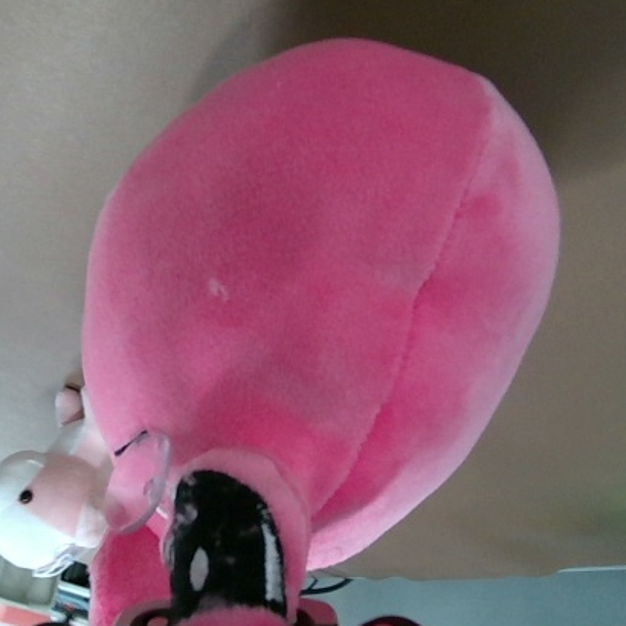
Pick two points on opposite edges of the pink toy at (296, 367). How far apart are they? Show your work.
True size ≈ 12.1 cm
Endpoints: (107, 203), (434, 487)
Size in pixels = √((434 - 107)² + (487 - 203)²) = 433 px
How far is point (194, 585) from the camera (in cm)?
11.1
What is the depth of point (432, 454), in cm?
15.3
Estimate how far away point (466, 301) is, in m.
0.148
